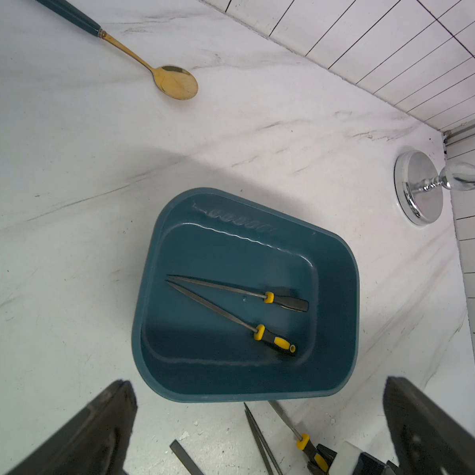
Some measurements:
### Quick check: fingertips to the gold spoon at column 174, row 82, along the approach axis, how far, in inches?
That'd be 11.1 inches.

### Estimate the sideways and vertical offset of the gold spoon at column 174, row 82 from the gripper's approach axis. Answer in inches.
It's 3.4 inches left and 3.9 inches up in the gripper's frame.

